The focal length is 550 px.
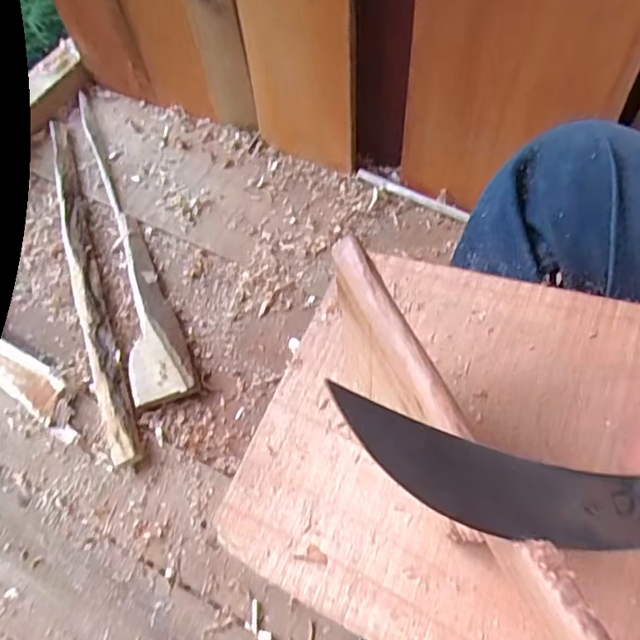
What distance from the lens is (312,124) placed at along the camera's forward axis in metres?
0.570

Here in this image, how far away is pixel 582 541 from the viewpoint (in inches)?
6.20

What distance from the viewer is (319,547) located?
0.903 ft

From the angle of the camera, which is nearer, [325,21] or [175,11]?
[325,21]

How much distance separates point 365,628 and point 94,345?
36.2 centimetres

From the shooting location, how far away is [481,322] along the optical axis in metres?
0.309

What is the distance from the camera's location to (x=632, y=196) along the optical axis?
0.313m

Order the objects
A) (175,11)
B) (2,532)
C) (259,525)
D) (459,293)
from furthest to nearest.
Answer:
1. (175,11)
2. (2,532)
3. (459,293)
4. (259,525)

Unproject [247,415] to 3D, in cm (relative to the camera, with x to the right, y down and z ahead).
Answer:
(-6.4, 8.3, 48.4)

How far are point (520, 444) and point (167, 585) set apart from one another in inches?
11.75

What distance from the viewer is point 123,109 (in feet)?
2.244

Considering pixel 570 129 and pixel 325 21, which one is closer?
pixel 570 129

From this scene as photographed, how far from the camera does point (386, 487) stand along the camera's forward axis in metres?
0.278

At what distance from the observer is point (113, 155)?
643 mm

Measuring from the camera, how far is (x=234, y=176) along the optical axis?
61.5 centimetres

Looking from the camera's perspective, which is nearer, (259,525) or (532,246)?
(259,525)

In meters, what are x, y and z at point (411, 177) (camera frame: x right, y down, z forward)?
(0.092, -0.143, 0.558)

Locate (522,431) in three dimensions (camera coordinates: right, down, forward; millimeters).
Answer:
(100, 55, 273)

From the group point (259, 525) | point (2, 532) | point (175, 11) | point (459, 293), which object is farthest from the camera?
point (175, 11)

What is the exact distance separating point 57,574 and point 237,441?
0.168 metres

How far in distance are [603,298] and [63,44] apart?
71.2 cm

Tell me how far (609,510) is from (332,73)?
0.450m

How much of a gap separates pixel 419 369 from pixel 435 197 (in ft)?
1.341
